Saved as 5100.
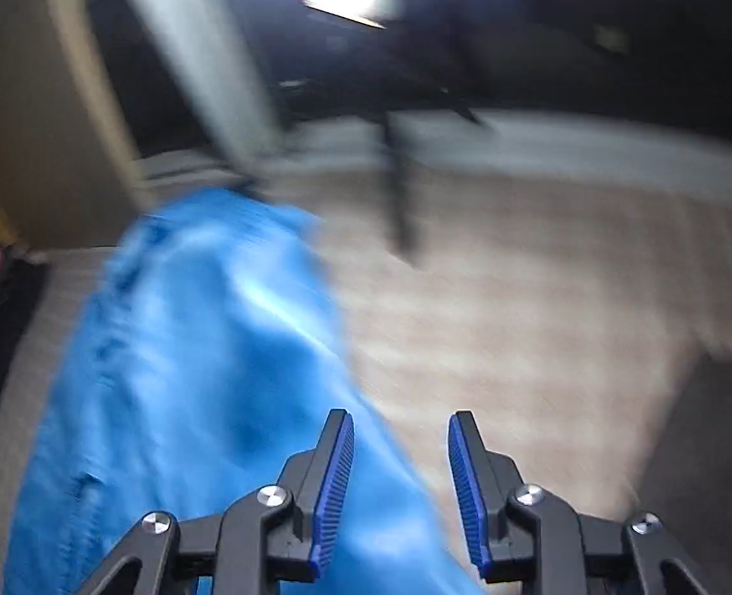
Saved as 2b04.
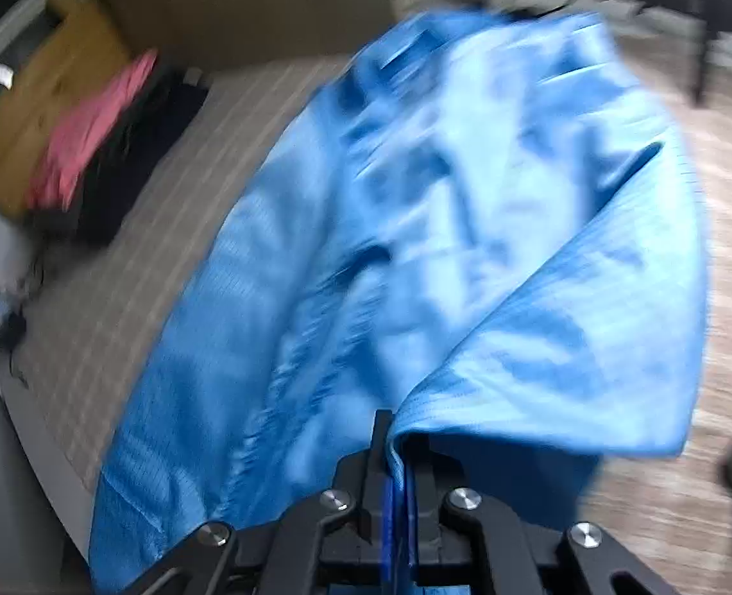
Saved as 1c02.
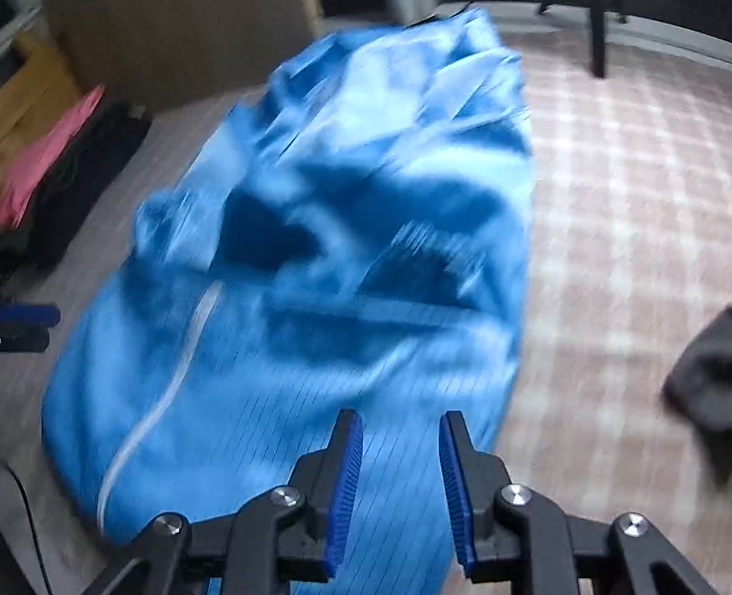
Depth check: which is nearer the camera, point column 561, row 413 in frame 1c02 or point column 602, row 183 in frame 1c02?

point column 561, row 413 in frame 1c02

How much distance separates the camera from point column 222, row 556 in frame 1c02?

62 millimeters

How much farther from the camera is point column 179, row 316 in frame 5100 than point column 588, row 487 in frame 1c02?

161 millimeters

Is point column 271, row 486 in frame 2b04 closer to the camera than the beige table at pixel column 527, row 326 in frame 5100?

yep

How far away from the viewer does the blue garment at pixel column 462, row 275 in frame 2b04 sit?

223 millimeters

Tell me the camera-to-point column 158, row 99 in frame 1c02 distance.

496 millimeters

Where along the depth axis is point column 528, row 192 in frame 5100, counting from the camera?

313 millimeters

